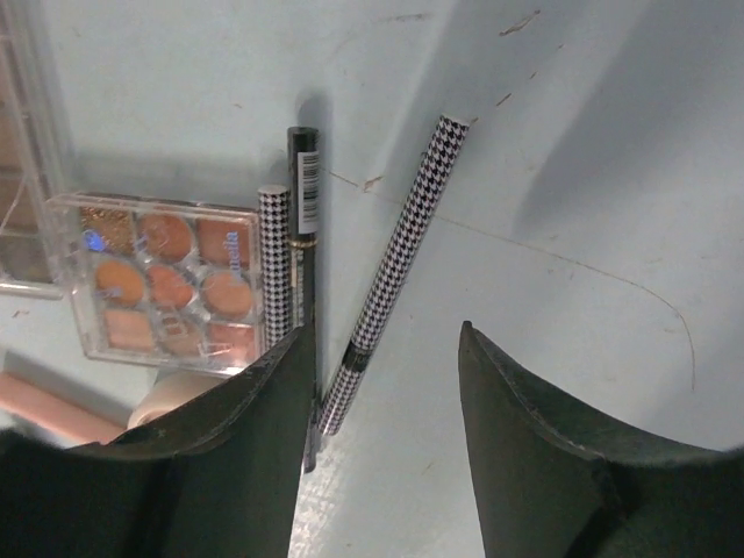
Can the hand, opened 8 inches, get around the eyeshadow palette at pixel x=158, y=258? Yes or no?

Yes

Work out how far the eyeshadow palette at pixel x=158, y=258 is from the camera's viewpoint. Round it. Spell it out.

Seven inches

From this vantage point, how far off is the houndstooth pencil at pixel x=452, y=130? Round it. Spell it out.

Six inches

